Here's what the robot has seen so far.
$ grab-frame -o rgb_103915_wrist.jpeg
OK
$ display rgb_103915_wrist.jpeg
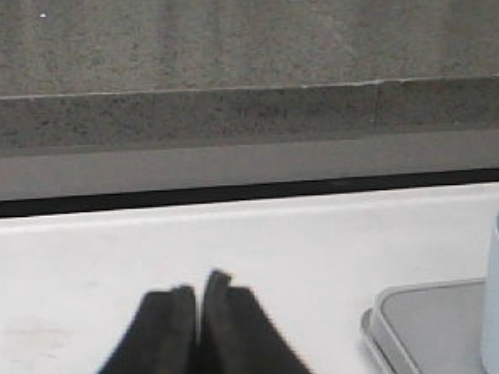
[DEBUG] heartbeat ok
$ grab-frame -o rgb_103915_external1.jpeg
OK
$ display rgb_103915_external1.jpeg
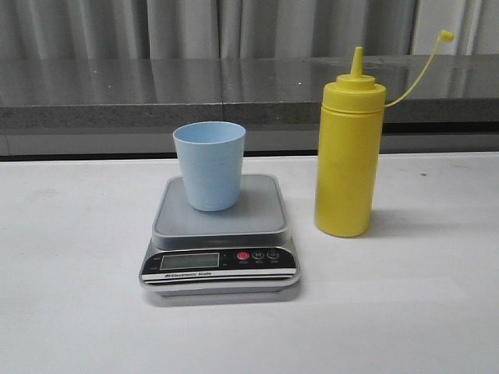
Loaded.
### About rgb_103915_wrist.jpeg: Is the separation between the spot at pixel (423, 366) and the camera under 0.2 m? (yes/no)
No.

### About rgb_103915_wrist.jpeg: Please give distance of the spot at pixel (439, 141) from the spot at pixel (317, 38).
Estimated: 0.126 m.

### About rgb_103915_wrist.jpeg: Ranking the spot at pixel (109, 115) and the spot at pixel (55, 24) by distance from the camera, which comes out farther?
The spot at pixel (55, 24) is farther.

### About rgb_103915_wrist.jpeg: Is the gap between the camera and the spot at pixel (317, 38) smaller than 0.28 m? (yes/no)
No.

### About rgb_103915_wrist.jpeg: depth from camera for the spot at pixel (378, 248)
It's about 0.588 m away.

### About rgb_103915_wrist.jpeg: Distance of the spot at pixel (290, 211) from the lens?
Its depth is about 0.619 m.

